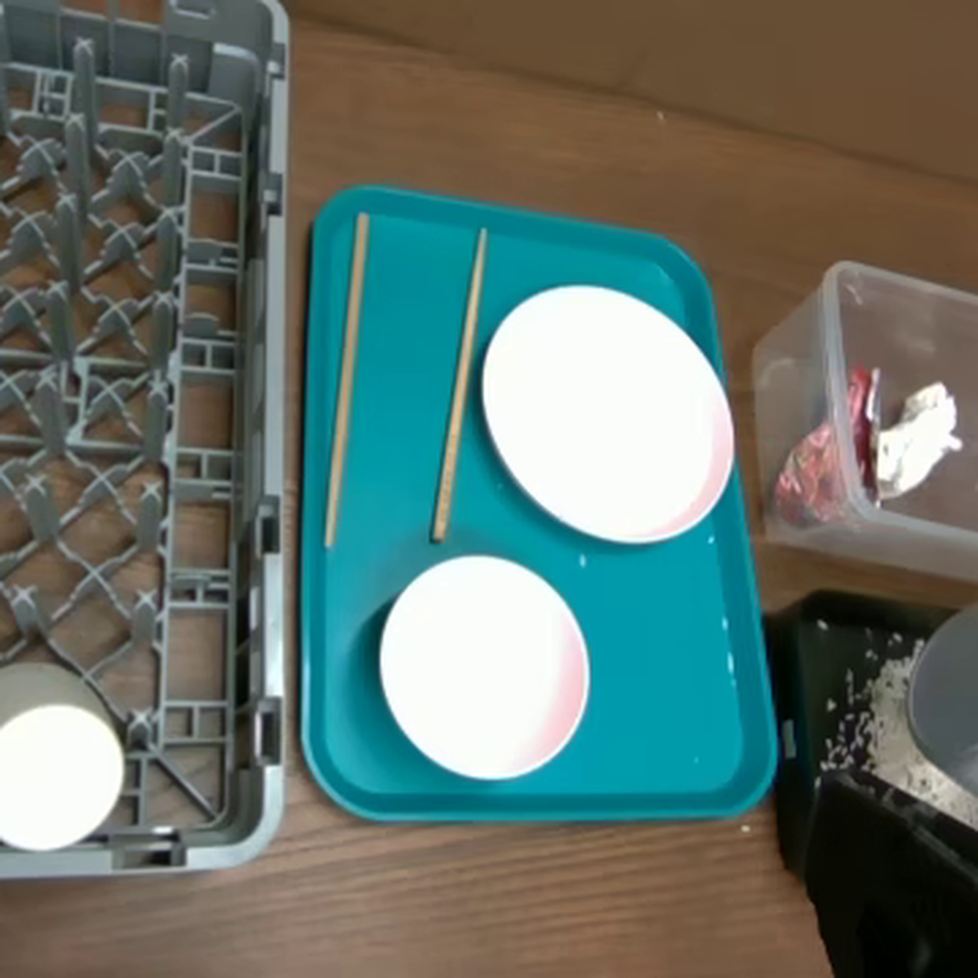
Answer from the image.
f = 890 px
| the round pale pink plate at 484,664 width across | 12.0 cm. |
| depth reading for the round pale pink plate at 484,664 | 50.7 cm. |
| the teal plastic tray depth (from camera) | 54.2 cm. |
